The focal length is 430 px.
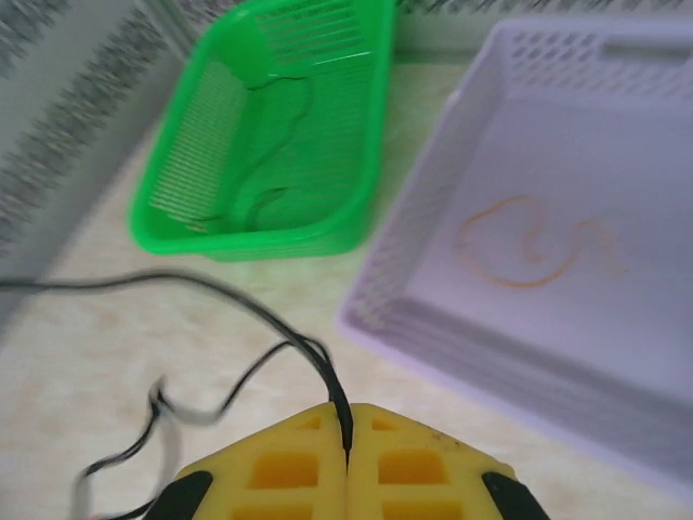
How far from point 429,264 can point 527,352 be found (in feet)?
0.373

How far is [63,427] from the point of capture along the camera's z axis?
0.460 metres

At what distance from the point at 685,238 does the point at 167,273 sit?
516 millimetres

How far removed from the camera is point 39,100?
0.591m

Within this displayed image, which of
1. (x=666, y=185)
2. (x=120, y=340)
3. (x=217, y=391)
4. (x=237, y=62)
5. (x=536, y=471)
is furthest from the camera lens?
(x=237, y=62)

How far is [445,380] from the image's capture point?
26.7cm

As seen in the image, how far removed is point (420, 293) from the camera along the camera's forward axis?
386mm

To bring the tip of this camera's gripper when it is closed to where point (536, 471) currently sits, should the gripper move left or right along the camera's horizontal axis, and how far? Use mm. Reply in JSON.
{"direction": "right", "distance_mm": 133}

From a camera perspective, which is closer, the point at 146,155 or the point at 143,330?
the point at 143,330

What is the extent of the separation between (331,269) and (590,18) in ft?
1.046

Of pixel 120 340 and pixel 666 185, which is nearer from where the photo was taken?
pixel 666 185

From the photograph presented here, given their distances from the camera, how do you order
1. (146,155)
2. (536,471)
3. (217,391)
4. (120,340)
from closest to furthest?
1. (536,471)
2. (217,391)
3. (120,340)
4. (146,155)

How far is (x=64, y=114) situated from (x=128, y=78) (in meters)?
0.120

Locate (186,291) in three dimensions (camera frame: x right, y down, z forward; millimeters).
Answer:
(-184, 31, 490)

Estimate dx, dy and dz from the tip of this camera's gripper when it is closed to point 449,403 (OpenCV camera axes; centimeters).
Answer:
(8.1, 7.5, 24.4)

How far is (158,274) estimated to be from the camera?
0.516 meters

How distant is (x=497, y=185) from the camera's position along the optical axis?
409 millimetres

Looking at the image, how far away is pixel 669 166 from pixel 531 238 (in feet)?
0.426

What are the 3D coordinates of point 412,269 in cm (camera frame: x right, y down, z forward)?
(6.0, 0.4, 39.1)

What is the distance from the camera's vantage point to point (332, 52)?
574mm

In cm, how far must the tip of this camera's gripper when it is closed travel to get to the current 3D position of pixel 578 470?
27.3

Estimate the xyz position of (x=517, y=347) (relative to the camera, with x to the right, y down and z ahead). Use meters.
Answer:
(0.135, 0.066, 0.337)

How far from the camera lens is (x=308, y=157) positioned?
0.514 metres

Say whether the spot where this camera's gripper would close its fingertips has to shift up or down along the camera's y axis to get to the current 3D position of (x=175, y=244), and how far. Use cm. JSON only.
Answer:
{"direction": "up", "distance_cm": 5.4}

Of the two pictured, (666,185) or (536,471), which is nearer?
(536,471)

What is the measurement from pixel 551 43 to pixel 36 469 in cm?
66.9

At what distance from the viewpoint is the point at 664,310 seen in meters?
0.313
